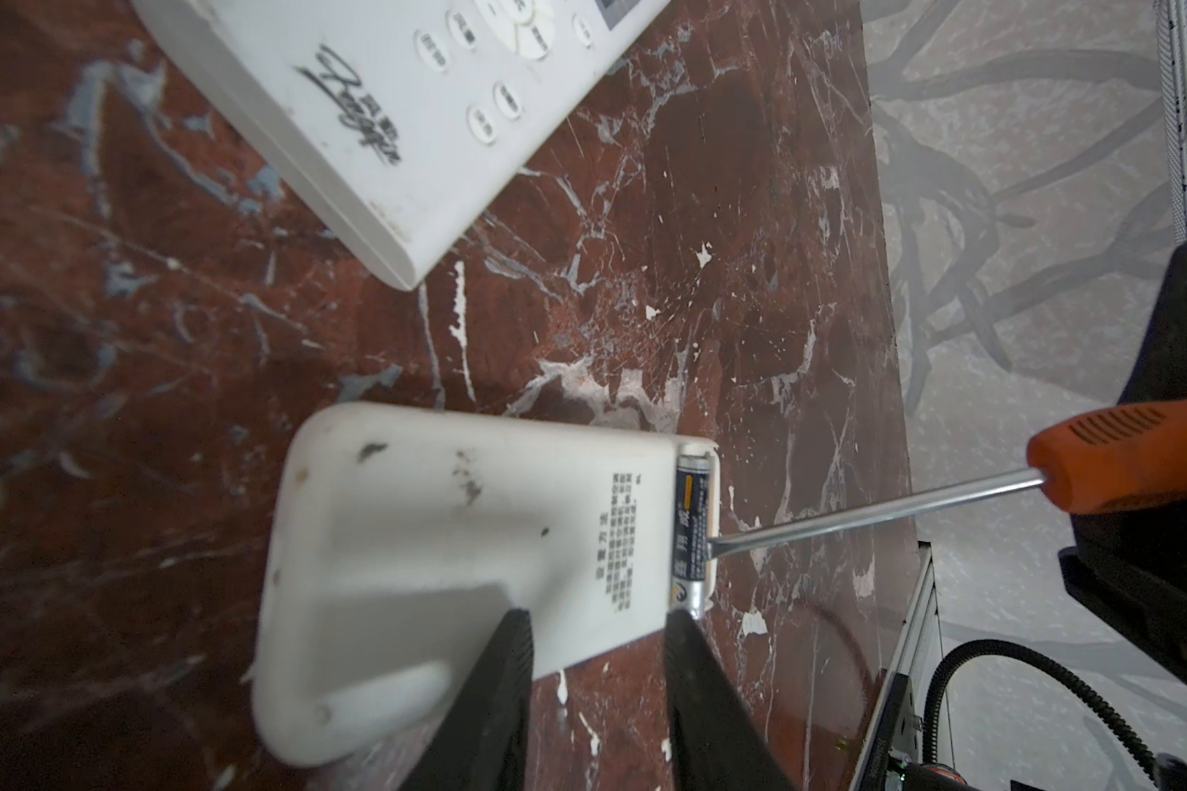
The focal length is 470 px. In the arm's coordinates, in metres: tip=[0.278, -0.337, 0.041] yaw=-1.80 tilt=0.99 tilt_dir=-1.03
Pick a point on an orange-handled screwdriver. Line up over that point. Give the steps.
Orange-handled screwdriver: pixel (1149, 452)
Going straight down, the gripper lands at: (548, 626)
Error right in the image ≈ 0.090 m
Error up in the image ≈ 0.034 m
Image right, in the arm's axes = (cos(yaw), sin(yaw)) = (cos(-1.80), sin(-1.80)) = (-0.227, -0.974)
Image up, in the arm's axes = (-sin(yaw), cos(yaw)) = (0.974, -0.227)
Move = error right × image right + error up × image up = 0.090 × (-0.227, -0.974) + 0.034 × (0.974, -0.227) = (0.013, -0.095) m
Target = tip + move = (0.278, -0.337) + (0.013, -0.095) = (0.291, -0.432) m
Distance to move = √(0.013² + (-0.095)²) = 0.096 m
Lined up to begin with (within 0.02 m)? 0.096 ≥ 0.02, so no
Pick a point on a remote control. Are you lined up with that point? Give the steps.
Remote control: pixel (451, 533)
Going straight down, the gripper lands at: (548, 626)
Error right in the image ≈ -0.024 m
Error up in the image ≈ 0.021 m
Image right, in the arm's axes = (cos(yaw), sin(yaw)) = (cos(-1.80), sin(-1.80)) = (-0.227, -0.974)
Image up, in the arm's axes = (-sin(yaw), cos(yaw)) = (0.974, -0.227)
Move = error right × image right + error up × image up = -0.024 × (-0.227, -0.974) + 0.021 × (0.974, -0.227) = (0.026, 0.019) m
Target = tip + move = (0.278, -0.337) + (0.026, 0.019) = (0.304, -0.318) m
Distance to move = √(0.026² + 0.019²) = 0.032 m
Lined up (within 0.02 m)? 0.032 ≥ 0.02, so no
